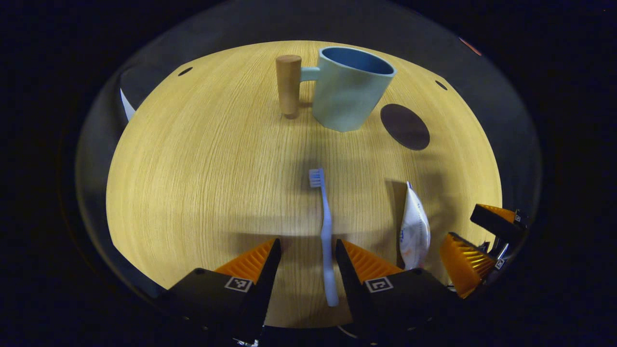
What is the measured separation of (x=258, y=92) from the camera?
0.555 ft

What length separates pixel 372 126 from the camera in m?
0.159

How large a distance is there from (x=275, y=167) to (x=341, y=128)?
0.264ft

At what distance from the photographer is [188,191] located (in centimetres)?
12.6

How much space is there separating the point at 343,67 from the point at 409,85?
9.81 inches

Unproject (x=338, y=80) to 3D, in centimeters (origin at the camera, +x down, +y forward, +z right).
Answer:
(-8.0, 9.1, 2.2)

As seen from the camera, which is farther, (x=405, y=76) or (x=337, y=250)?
(x=405, y=76)

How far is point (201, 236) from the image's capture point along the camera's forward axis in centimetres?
11.4

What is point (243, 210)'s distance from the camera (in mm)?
126

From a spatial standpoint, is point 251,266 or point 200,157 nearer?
point 251,266

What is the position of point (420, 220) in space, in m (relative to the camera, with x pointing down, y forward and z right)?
(0.045, 0.103, 0.099)

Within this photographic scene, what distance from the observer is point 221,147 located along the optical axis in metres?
0.143

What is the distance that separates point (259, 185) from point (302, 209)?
1.84 inches

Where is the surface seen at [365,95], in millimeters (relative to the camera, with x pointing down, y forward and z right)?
(-71, 99, 45)

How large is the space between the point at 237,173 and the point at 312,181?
7.1 centimetres

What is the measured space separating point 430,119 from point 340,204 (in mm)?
221

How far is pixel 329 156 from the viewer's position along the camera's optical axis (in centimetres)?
14.5

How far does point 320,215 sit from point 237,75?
269mm

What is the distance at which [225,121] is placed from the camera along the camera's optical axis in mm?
153

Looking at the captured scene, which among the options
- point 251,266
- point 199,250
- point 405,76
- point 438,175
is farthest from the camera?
point 405,76

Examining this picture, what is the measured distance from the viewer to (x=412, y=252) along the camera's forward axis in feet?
0.327

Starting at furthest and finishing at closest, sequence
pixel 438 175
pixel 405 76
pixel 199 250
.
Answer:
pixel 405 76 → pixel 438 175 → pixel 199 250
